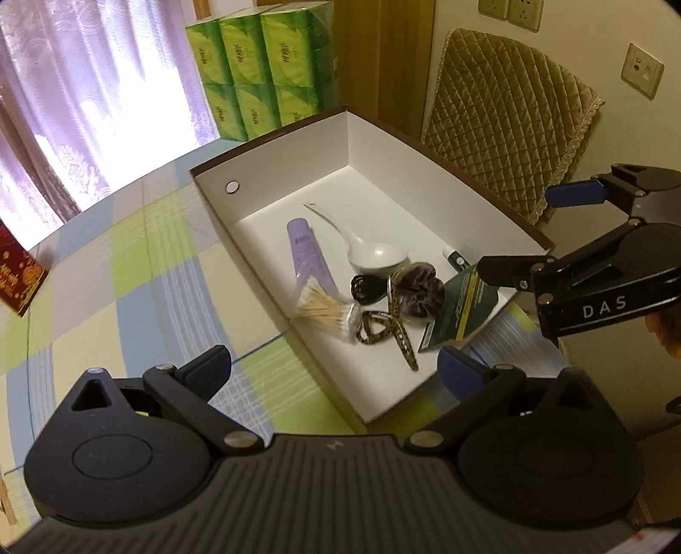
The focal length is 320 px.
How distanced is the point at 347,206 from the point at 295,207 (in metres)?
0.076

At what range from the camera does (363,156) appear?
0.457m

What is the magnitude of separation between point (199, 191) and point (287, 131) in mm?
148

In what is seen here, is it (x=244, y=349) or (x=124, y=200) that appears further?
(x=124, y=200)

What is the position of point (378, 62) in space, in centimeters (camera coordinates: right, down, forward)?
(11.0, -52.1, 66.4)

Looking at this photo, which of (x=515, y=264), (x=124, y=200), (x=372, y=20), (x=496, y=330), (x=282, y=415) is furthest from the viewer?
(x=372, y=20)

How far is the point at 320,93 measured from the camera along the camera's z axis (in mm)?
442

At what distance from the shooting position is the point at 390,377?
30.9cm

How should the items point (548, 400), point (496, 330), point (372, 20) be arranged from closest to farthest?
point (548, 400) < point (496, 330) < point (372, 20)

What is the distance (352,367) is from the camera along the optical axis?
0.318m

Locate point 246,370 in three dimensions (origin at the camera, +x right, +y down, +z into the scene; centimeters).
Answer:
(-9.5, 10.7, 32.2)

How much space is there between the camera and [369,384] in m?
0.306

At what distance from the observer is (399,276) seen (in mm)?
318

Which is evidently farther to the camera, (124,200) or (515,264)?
(124,200)

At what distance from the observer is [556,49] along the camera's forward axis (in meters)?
0.423

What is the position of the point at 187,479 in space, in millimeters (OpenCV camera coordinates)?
(-27, 38, 44)

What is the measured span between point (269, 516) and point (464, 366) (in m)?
0.092

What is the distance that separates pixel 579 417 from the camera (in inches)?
2.14

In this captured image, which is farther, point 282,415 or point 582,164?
point 582,164

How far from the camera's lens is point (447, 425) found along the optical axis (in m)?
0.065

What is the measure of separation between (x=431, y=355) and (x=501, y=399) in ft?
0.843

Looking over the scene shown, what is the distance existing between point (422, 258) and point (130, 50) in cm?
132.4

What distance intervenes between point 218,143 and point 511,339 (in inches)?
24.18
